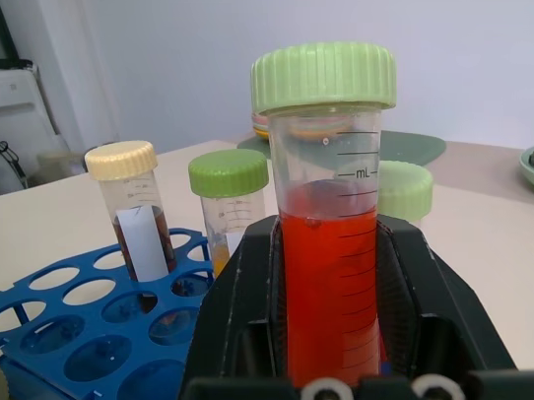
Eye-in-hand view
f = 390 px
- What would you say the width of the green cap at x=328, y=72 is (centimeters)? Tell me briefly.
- The green cap at x=328, y=72: about 1.1 centimeters.
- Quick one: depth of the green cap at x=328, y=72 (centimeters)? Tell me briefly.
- Estimated at 7.3 centimeters.
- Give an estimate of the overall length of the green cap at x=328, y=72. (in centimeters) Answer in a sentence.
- I make the green cap at x=328, y=72 about 3.0 centimeters.
